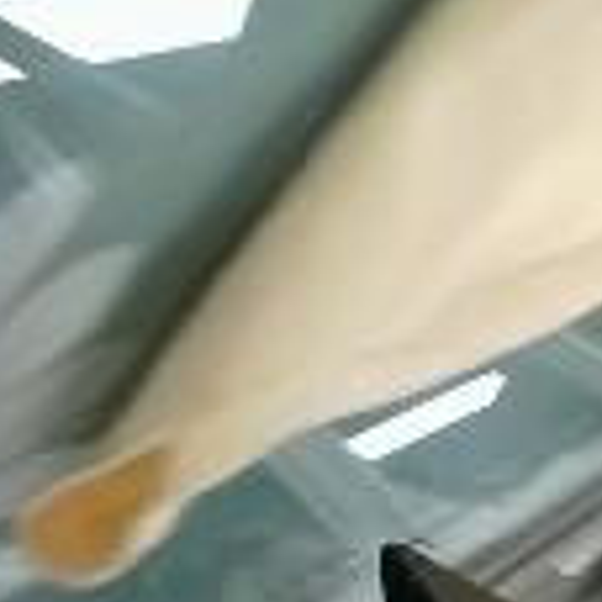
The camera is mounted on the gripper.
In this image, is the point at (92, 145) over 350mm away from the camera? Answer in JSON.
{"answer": false}
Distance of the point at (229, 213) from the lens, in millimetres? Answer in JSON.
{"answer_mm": 178}
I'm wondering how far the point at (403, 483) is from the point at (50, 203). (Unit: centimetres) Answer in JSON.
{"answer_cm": 18.5}
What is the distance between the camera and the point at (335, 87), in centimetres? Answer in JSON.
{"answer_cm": 17.7}
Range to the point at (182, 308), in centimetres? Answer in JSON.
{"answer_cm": 18.6}
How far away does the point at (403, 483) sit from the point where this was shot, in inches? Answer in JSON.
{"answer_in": 12.4}
